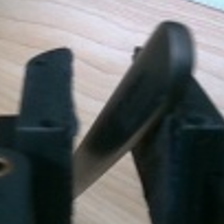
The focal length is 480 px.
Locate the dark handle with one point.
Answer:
[132, 106]

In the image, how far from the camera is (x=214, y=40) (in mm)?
240

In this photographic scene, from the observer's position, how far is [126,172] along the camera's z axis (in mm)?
225

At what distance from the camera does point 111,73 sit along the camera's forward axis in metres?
0.246

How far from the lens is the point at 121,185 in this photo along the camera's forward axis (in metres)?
0.222

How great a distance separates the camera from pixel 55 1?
273 millimetres

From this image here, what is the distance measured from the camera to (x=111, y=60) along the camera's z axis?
24.9cm

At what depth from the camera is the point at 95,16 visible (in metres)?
0.262

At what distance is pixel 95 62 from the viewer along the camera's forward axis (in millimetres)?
251
